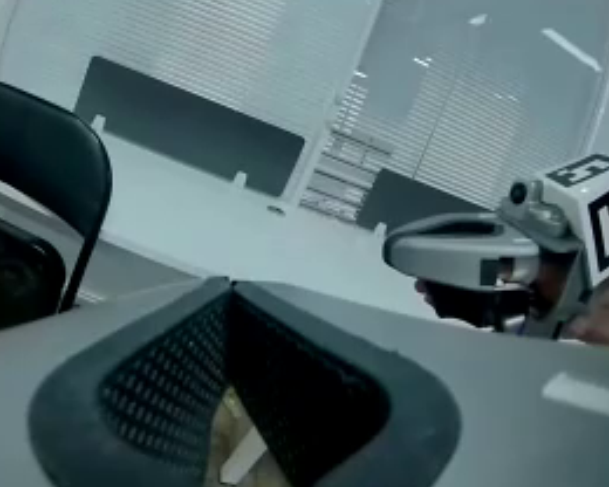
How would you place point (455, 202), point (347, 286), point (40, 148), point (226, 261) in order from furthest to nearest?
point (455, 202)
point (347, 286)
point (226, 261)
point (40, 148)

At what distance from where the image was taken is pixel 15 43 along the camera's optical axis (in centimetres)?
83.6

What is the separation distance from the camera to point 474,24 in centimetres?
116.6

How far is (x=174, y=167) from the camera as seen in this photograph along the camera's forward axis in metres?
1.087

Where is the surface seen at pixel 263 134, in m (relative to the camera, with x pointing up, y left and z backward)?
(0.364, 0.134, -1.163)

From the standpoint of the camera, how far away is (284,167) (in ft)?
4.042

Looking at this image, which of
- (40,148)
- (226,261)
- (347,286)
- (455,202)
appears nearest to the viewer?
(40,148)

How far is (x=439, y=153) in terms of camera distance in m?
1.357

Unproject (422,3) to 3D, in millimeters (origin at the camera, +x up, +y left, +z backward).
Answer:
(825, -477, -1087)

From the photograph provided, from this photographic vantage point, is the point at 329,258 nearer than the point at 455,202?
Yes

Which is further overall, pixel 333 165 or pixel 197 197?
pixel 333 165

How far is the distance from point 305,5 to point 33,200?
101.4 centimetres

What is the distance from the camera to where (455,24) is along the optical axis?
3.772 ft

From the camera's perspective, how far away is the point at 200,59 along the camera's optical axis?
39.99 inches

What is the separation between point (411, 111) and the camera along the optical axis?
1.257 meters

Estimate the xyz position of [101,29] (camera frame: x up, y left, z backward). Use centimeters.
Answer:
(68.3, 67.0, -89.3)

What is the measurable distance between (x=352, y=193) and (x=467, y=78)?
63.5cm

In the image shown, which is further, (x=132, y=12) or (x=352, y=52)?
(x=352, y=52)

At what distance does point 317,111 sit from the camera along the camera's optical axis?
1.179 m

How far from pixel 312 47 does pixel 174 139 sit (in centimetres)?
57.6

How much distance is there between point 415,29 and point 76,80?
4.102 feet

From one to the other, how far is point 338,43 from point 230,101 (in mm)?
432

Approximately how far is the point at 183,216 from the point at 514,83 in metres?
1.385
